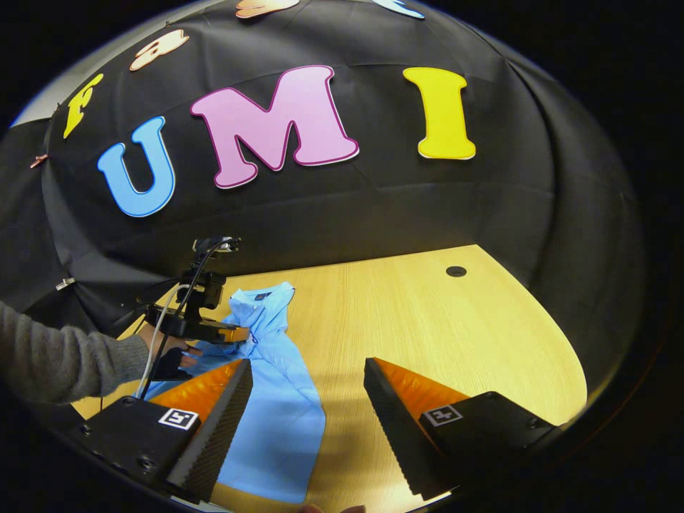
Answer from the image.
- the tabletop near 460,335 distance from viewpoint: 0.326 meters
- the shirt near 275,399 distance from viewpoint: 0.266 meters
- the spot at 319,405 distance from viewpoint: 0.251 meters
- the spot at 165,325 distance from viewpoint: 0.232 meters
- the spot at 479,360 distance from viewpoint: 0.264 meters
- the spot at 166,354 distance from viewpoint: 0.233 meters
